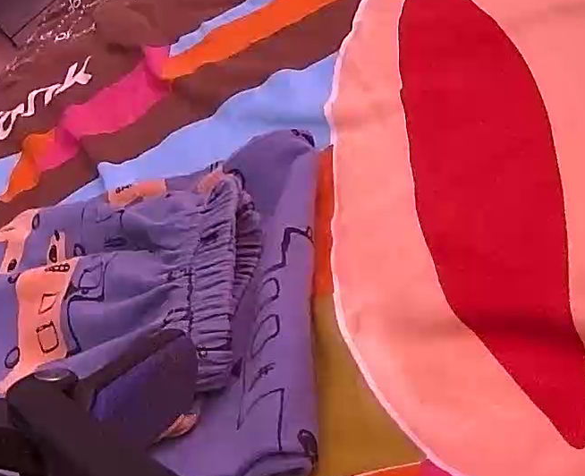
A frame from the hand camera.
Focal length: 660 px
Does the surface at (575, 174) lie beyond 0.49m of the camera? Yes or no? No.
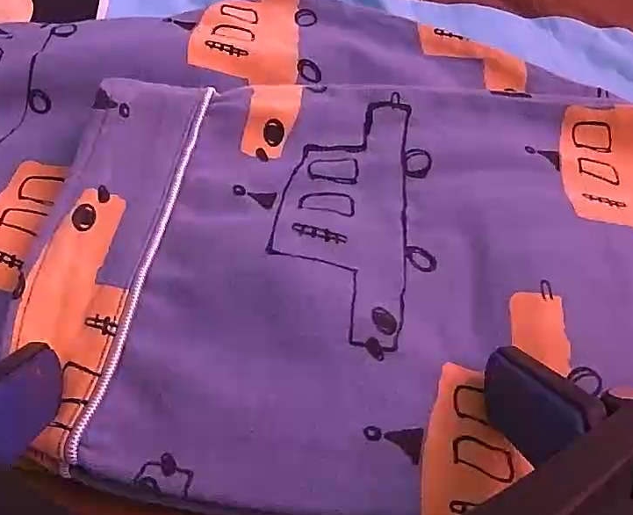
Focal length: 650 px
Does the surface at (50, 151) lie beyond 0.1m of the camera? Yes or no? Yes.
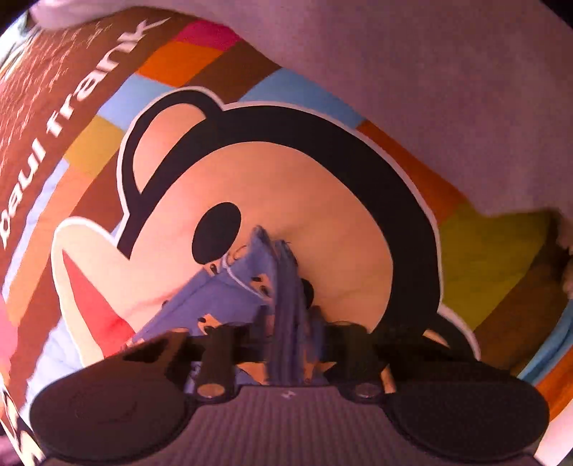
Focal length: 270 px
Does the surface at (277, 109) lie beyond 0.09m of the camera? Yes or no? Yes.
